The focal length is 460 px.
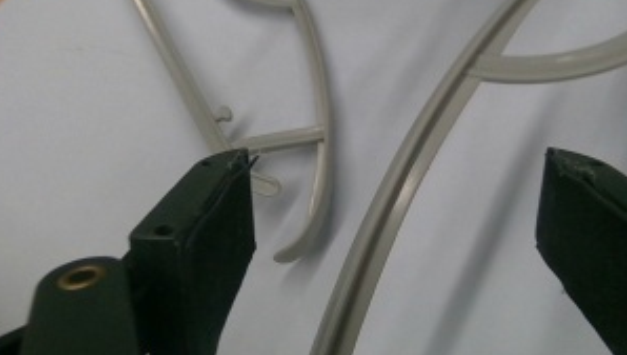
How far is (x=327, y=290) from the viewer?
0.227 meters

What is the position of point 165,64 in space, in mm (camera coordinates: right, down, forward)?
(-97, -75, 305)

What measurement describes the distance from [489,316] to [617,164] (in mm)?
101

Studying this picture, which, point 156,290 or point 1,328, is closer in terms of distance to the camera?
point 156,290

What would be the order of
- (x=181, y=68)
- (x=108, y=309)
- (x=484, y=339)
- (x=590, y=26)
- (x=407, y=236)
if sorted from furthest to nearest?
(x=181, y=68) > (x=590, y=26) > (x=407, y=236) > (x=484, y=339) > (x=108, y=309)

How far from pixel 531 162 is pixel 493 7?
10.6 cm

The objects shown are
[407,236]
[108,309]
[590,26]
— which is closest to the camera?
[108,309]

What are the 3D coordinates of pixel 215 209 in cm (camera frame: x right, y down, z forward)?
(-1.7, 0.5, 8.3)

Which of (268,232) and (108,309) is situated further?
(268,232)

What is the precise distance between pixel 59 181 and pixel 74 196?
1.6cm

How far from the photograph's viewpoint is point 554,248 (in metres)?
0.092

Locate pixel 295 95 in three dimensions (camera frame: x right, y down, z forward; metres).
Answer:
(-0.010, -0.050, 0.275)

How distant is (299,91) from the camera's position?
0.903 feet

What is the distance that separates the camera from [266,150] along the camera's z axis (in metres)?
0.254

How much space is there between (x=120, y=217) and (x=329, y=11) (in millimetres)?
179

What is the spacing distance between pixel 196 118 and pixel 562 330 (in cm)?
21.3

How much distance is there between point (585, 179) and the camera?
8.3cm

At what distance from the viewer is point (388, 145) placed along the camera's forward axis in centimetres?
24.9

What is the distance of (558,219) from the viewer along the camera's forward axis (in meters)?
0.090

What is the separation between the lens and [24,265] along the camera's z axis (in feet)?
0.884

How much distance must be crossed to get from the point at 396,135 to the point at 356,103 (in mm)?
31

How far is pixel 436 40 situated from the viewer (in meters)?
0.269
